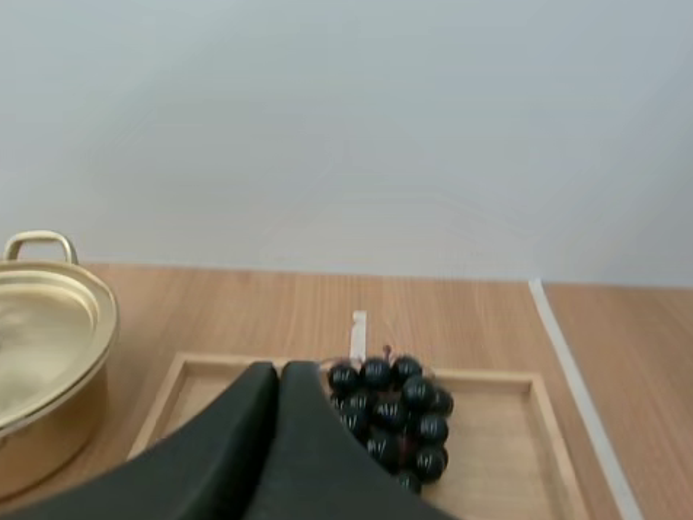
[INFO] grapes position in the image: <393, 411>
[INFO] point-to-point distance the spot at pixel <684, 386>–the tray @ <517, 463>: 0.165 metres
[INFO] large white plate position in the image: no large white plate in view
[INFO] camera depth of the spot at pixel <647, 5>: 0.399 metres
